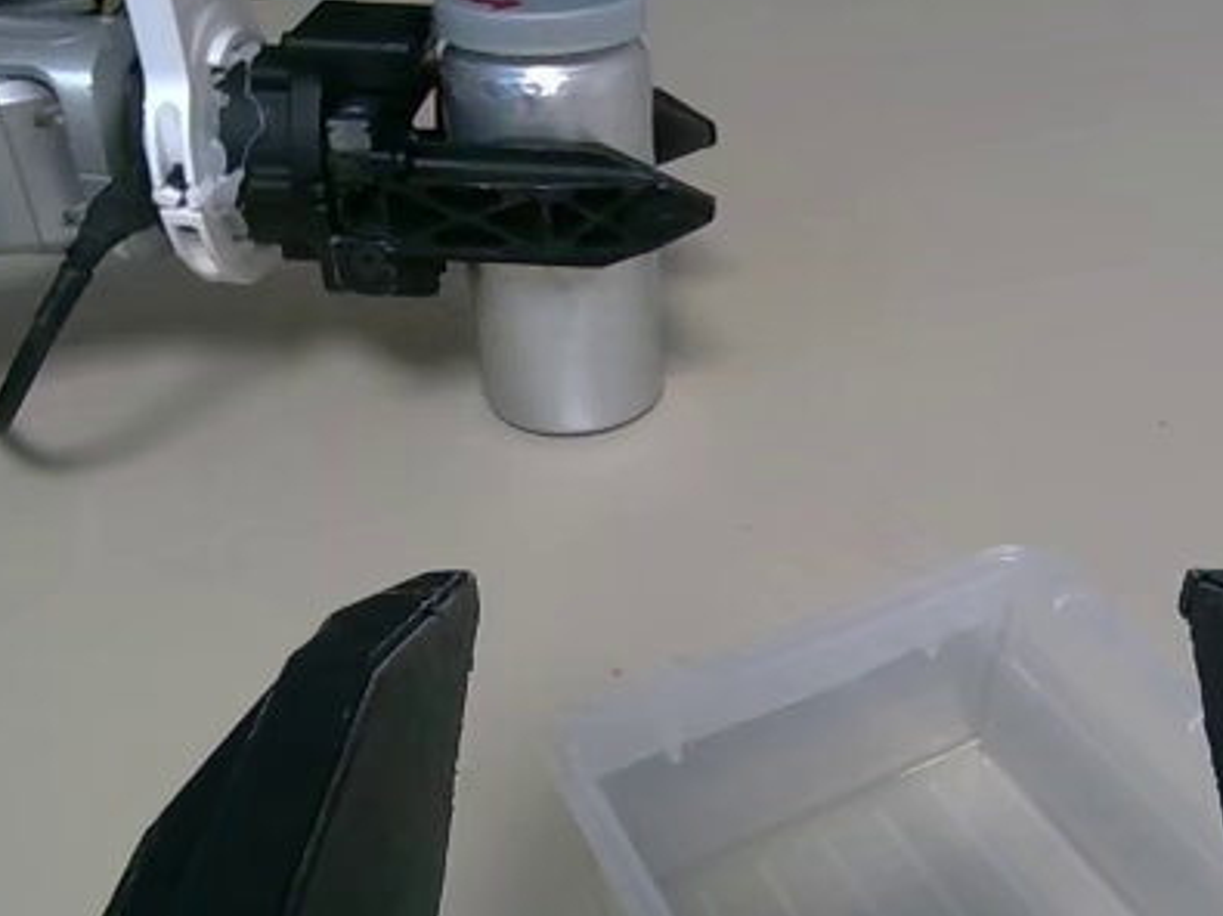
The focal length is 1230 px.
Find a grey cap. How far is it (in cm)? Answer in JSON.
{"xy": [549, 4], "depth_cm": 28.8}
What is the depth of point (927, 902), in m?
0.226
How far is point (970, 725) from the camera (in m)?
0.256
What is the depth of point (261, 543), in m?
0.322
